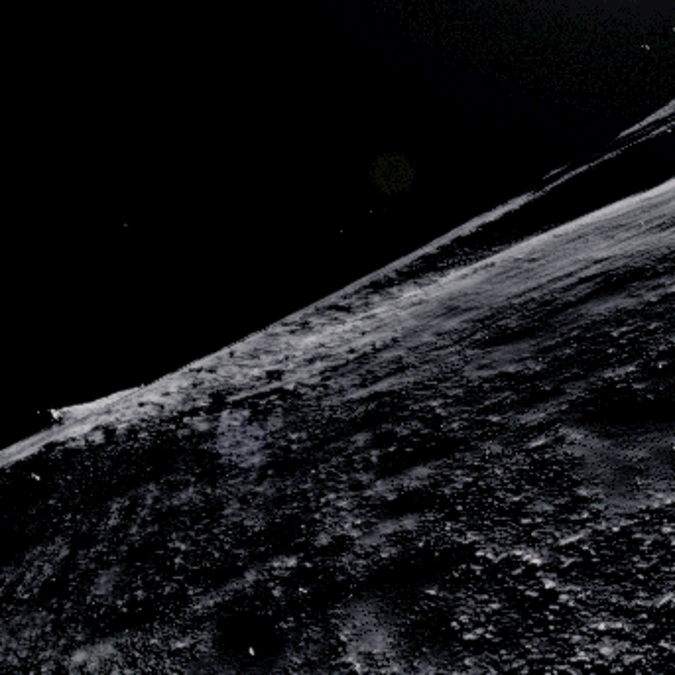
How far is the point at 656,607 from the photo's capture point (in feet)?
12.7

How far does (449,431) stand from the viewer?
25.6 ft

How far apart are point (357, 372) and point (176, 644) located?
736 cm

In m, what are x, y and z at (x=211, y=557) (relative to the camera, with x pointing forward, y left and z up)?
(8.27, 1.62, -2.80)

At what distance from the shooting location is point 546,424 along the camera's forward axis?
21.8ft

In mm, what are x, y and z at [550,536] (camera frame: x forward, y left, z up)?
(4988, -1621, -1507)

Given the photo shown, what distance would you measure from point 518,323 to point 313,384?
18.3ft

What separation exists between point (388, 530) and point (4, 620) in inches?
294

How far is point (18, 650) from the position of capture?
8.84 m

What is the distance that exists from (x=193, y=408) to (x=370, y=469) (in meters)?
12.1

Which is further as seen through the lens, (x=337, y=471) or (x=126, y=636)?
(x=337, y=471)

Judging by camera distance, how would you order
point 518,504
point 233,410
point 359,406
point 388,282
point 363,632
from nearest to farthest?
point 363,632, point 518,504, point 359,406, point 233,410, point 388,282

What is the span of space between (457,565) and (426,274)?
69.4 ft

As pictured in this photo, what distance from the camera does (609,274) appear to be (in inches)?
399

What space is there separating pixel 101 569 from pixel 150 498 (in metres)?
2.44

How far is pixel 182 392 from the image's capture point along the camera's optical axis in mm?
23266

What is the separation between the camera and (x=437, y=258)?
89.8 feet

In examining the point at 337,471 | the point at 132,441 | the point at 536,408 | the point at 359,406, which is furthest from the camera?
the point at 132,441

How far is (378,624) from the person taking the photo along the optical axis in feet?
16.9

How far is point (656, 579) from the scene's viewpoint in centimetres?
405

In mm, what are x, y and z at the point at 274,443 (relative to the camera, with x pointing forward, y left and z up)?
(11484, 1147, -1883)

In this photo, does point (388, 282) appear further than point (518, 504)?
Yes

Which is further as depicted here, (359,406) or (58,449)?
(58,449)
